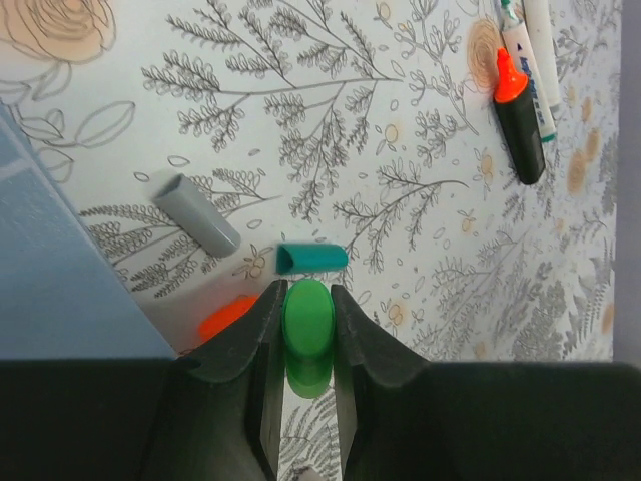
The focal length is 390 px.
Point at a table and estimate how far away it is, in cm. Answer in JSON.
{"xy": [421, 330], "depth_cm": 23.3}
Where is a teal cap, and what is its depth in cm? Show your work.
Position in the image: (312, 258)
Opposite edges: (311, 243), (311, 273)
Apparent size = 273 - 243 = 30 px
Real size ~ 1.3 cm
Distance from the camera = focal length * real size / apparent size = 390 * 1.3 / 30 = 16.9 cm
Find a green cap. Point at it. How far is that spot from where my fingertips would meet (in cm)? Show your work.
Where the fingertips would meet: pixel (309, 291), depth ~ 14.9 cm
Green cap: pixel (308, 336), depth ~ 11.0 cm
Ahead = object depth - fingertip depth = 11.0 - 14.9 = -3.9 cm
Right of the fingertips ~ 0.0 cm
Down from the fingertips ~ 0.8 cm
Distance = sqrt(ahead**2 + right**2 + down**2) = sqrt((-3.9)**2 + 0.0**2 + 0.8**2) = 4.0 cm
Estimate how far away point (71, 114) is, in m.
0.110
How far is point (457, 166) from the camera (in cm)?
23.2
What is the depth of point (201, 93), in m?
0.133
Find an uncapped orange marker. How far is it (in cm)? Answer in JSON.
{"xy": [521, 114], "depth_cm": 24.1}
